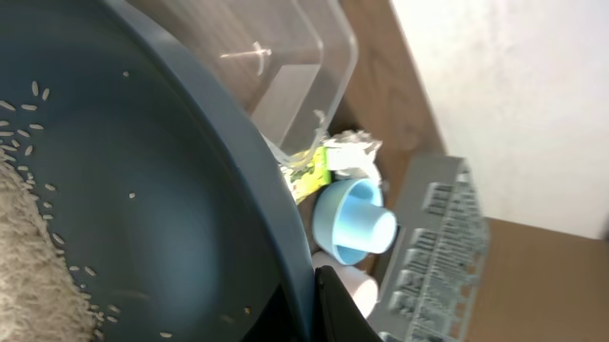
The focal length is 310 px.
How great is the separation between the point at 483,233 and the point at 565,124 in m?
0.415

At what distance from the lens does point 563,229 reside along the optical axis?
3.091ft

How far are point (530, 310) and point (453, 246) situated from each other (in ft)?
1.405

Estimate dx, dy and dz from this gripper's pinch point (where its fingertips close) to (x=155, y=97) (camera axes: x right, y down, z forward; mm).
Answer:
(-46, -57, 1)

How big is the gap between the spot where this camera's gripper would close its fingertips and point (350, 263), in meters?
0.341

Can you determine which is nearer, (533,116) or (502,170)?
(533,116)

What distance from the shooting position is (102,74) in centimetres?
9.9

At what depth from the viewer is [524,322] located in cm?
92.3

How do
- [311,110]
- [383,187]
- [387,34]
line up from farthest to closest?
[383,187] > [387,34] > [311,110]

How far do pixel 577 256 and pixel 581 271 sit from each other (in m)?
0.046

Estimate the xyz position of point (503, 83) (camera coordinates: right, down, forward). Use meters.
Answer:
(0.349, -0.157, 0.543)

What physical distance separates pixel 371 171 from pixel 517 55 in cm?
30.8

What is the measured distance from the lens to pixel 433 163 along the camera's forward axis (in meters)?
0.618

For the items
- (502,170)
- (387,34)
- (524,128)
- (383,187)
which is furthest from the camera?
(502,170)

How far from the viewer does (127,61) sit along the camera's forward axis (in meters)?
0.092

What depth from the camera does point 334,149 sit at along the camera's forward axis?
1.256 ft

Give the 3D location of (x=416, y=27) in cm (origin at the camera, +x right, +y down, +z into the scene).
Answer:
(18.3, -24.2, 51.4)

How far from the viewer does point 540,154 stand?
2.219ft

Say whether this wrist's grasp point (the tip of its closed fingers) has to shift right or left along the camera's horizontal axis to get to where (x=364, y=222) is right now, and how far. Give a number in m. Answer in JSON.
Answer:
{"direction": "right", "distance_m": 0.074}

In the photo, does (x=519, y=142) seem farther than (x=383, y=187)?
Yes

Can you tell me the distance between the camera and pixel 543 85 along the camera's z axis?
51.5 cm

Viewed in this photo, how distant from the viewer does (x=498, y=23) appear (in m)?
0.452

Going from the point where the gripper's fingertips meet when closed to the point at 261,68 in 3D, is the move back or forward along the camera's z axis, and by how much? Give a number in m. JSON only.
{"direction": "forward", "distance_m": 0.218}

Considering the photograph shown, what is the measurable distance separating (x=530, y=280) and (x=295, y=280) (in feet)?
3.903

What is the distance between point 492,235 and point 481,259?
23.4cm

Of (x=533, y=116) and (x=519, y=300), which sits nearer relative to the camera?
(x=533, y=116)

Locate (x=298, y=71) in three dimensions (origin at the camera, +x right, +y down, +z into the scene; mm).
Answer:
(-8, -95, 294)
